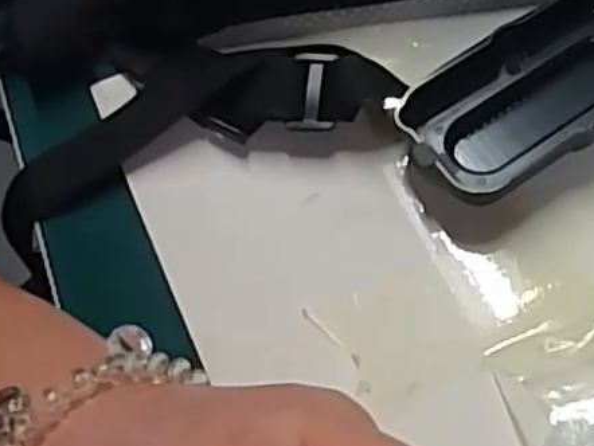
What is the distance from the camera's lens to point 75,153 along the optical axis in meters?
0.323

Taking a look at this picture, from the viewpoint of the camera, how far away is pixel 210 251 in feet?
0.983

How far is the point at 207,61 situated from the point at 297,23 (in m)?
0.042

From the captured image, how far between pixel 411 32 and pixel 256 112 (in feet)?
0.262

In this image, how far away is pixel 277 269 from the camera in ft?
0.957

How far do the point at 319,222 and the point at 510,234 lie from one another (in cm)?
7.1

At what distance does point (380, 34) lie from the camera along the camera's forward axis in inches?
12.89

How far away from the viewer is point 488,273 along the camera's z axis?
0.901 ft

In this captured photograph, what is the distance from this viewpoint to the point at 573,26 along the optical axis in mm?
291

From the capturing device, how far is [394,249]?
0.932 feet

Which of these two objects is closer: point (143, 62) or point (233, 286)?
point (233, 286)

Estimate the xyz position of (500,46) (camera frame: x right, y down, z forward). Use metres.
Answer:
(0.077, -0.067, 0.286)

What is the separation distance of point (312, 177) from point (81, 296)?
0.091 metres

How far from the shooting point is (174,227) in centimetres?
30.6

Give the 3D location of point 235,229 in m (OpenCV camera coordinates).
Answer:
(-0.022, 0.001, 0.302)

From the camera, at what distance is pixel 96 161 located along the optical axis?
0.320 meters

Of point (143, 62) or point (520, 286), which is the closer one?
point (520, 286)

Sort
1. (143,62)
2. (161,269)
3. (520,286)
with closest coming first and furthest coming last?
(520,286) → (161,269) → (143,62)

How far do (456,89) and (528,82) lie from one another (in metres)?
0.032

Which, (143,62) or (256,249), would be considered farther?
(143,62)

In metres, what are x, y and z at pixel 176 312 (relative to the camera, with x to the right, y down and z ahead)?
(-0.040, 0.030, 0.293)

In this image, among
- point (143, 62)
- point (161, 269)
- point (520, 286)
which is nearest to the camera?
point (520, 286)

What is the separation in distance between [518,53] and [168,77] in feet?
0.460
